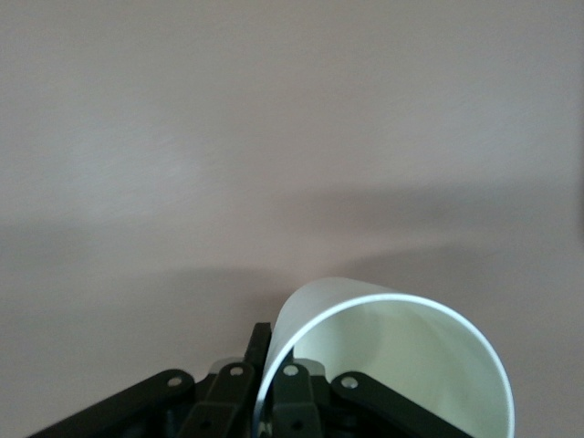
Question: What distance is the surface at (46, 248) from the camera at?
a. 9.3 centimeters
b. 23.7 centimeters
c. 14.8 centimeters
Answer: b

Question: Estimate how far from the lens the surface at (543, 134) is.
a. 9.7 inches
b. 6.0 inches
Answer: a

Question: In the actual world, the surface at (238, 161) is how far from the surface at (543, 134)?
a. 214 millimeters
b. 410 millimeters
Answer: a

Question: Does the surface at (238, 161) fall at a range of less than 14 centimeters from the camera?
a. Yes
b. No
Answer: b

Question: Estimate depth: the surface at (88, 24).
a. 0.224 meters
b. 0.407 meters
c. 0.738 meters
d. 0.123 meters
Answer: a

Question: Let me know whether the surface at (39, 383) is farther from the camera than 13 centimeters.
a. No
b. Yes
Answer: b

